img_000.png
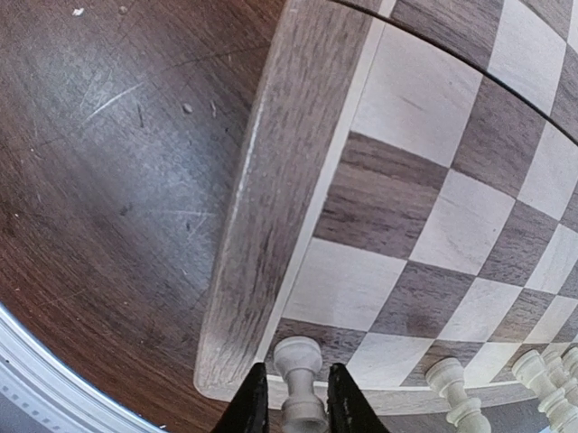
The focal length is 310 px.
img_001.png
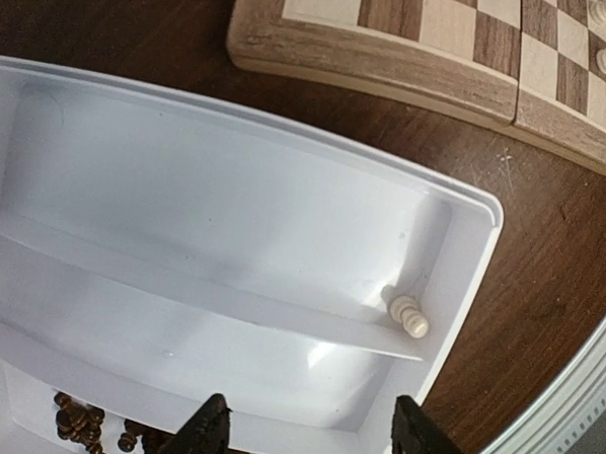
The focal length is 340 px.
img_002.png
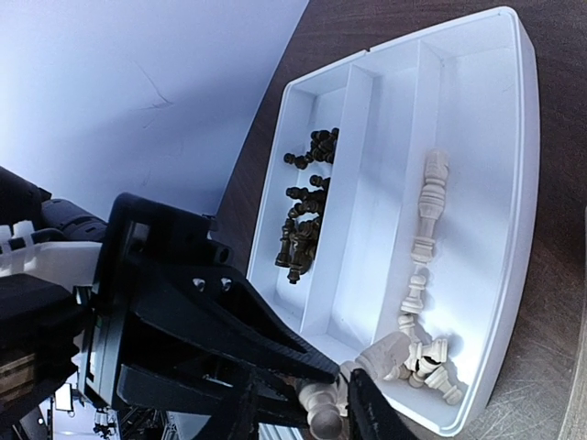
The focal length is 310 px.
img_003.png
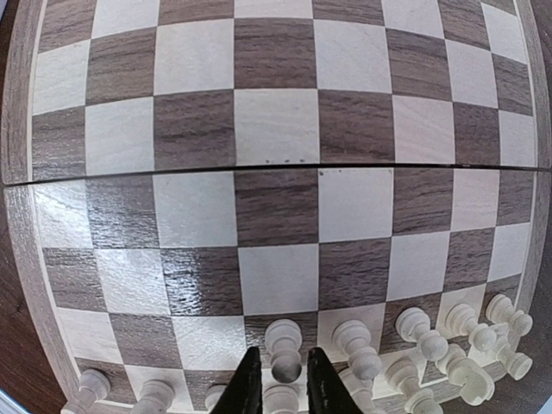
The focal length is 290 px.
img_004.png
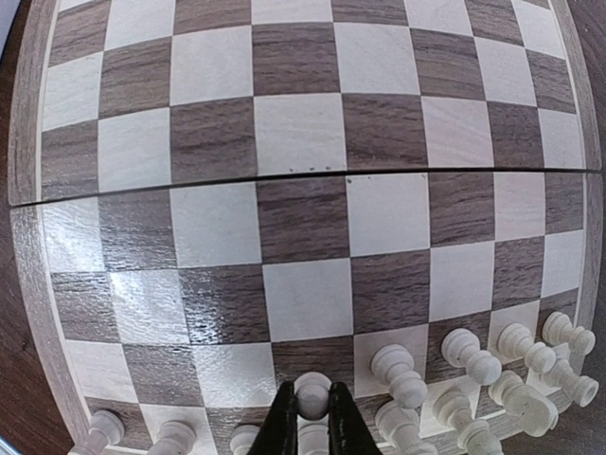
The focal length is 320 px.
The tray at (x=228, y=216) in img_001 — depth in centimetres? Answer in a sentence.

That's 16.5 centimeters.

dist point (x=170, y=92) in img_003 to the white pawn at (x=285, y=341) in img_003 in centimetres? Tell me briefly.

Just about 10.4 centimeters.

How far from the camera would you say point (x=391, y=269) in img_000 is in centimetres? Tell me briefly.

Roughly 8.7 centimeters from the viewpoint.

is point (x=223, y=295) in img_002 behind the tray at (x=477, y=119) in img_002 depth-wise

No

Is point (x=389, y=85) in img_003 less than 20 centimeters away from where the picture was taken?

Yes

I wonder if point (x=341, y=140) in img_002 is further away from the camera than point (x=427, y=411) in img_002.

Yes

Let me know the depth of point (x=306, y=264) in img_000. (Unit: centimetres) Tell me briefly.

About 8.5 centimeters from the camera.

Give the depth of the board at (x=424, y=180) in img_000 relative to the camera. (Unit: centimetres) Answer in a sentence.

I'd say 7.7 centimeters.

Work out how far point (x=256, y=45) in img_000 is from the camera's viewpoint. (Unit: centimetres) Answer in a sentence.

It's about 8.4 centimeters away.

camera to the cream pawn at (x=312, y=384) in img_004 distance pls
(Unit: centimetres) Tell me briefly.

Approximately 8.7 centimeters.

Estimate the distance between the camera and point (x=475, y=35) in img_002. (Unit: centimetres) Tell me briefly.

Depth: 17.5 centimeters.

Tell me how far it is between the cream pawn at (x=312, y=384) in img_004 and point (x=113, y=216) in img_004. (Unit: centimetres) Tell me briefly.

roughly 9.0 centimeters

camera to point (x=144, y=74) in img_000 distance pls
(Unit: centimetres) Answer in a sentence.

It's 8.4 centimeters away.

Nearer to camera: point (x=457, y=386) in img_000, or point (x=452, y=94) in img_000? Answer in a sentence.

Point (x=452, y=94) in img_000 is nearer the lens.

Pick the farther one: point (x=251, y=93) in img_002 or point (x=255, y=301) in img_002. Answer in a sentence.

That's point (x=251, y=93) in img_002.

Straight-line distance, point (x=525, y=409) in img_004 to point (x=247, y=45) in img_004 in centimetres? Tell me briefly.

Just about 18.1 centimeters.

